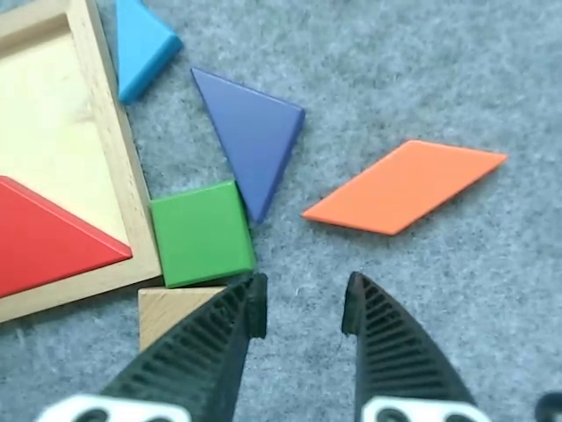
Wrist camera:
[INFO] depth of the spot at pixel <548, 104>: 0.152 m
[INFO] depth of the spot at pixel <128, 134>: 0.167 m
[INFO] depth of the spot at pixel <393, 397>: 0.078 m
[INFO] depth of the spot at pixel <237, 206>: 0.155 m
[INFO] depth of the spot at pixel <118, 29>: 0.161 m
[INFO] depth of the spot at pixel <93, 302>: 0.170 m
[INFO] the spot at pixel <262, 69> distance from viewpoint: 0.164 m
